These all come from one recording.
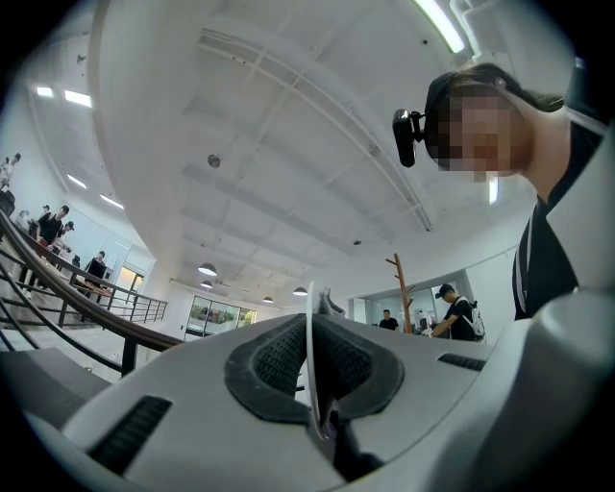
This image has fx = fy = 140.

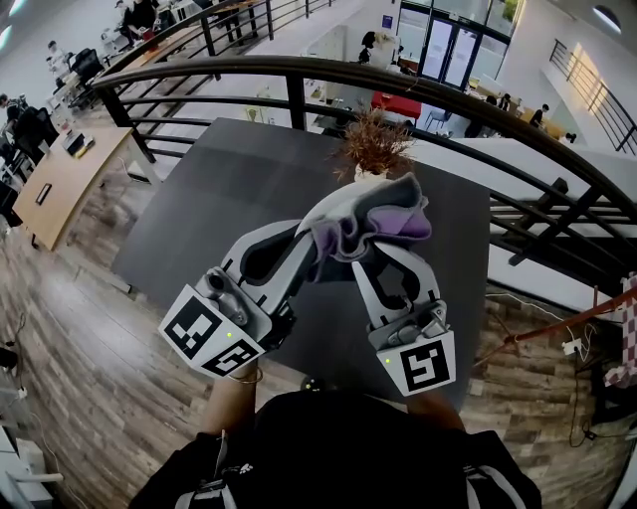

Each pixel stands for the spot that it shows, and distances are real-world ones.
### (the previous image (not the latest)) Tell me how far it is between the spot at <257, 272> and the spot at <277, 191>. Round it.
Roughly 4.1 meters.

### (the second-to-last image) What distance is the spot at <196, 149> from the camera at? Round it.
Roughly 2.1 meters.

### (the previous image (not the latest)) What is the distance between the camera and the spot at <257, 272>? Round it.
6.0 meters from the camera.

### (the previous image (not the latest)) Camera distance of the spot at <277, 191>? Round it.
I'd say 3.0 meters.

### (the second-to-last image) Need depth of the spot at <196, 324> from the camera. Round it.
Looks like 5.1 meters.

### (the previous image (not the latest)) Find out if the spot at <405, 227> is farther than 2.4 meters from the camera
Yes

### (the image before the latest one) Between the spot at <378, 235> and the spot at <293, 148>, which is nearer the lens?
I'd say the spot at <293, 148>.

